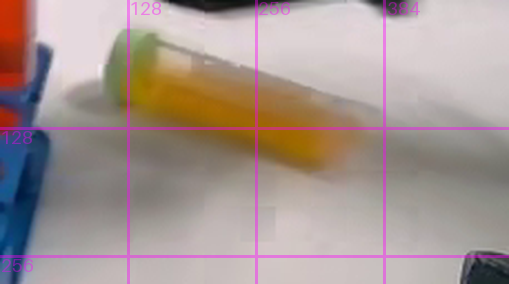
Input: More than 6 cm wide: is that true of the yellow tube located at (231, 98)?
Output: no
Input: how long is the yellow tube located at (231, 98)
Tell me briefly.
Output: 11.0 cm end to end.
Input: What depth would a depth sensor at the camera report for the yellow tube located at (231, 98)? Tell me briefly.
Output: About 37.0 cm.
